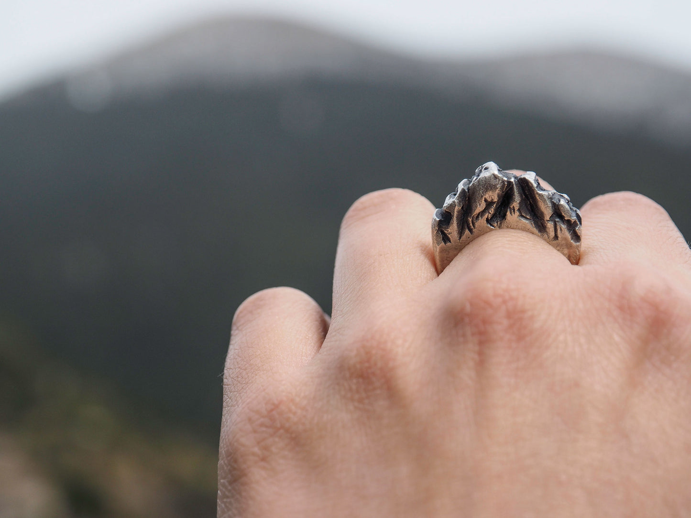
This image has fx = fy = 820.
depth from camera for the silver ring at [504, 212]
12.4 centimeters
